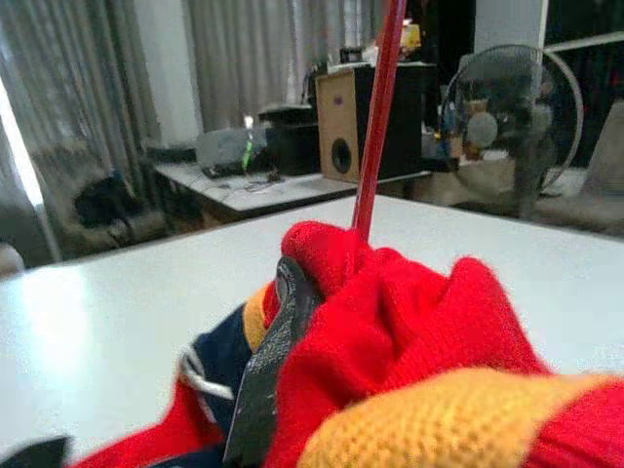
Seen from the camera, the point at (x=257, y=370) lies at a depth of 7 cm.
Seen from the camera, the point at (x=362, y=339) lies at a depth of 6 cm.
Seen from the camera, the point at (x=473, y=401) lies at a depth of 5 cm.
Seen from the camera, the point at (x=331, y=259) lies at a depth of 9 cm.
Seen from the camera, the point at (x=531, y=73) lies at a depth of 107 cm.
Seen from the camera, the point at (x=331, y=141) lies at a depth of 136 cm.
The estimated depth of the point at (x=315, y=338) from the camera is 6 cm.
